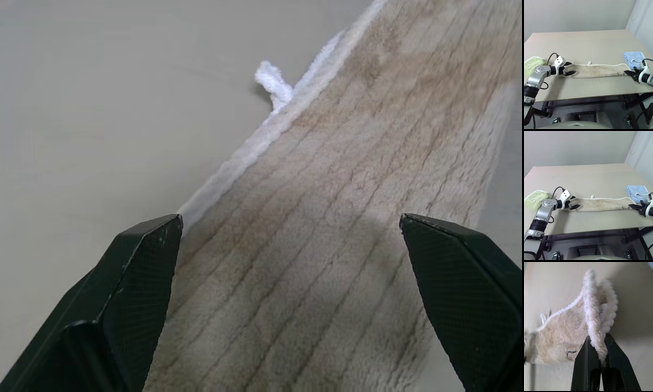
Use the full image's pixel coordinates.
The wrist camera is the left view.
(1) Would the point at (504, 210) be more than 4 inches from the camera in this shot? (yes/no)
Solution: yes
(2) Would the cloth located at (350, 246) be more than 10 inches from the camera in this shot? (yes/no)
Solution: no
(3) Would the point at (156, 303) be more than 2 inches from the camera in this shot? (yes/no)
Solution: yes
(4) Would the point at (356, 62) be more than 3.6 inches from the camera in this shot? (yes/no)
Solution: yes
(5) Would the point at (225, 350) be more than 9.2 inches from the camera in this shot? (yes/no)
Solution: no
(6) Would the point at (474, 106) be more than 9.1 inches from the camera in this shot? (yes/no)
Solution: no
